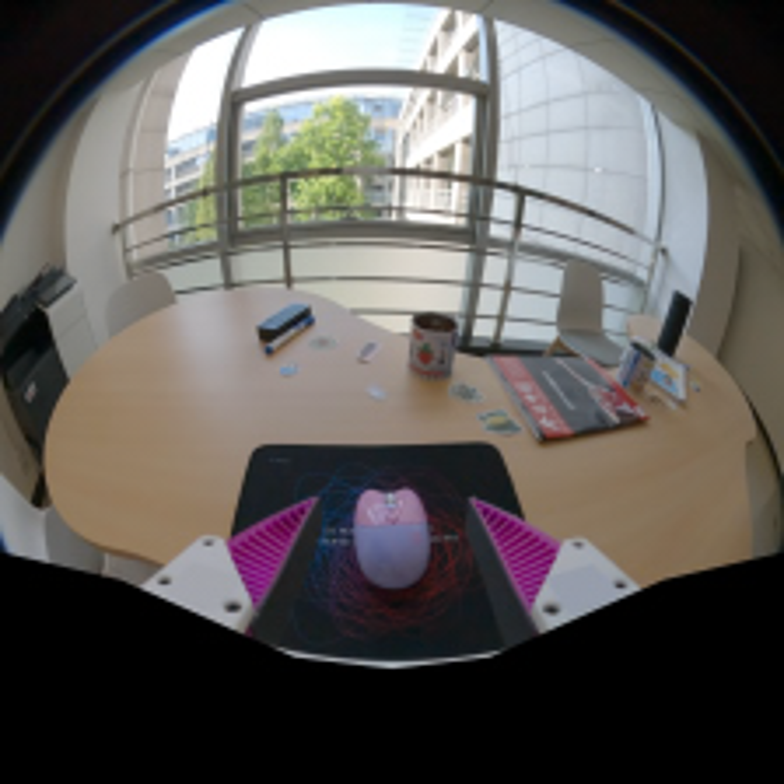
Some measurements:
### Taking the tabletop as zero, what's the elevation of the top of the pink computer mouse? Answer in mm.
42 mm

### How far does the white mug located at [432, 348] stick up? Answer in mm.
84 mm

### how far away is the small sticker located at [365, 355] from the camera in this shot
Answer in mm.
522 mm

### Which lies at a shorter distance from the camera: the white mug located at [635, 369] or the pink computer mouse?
the pink computer mouse

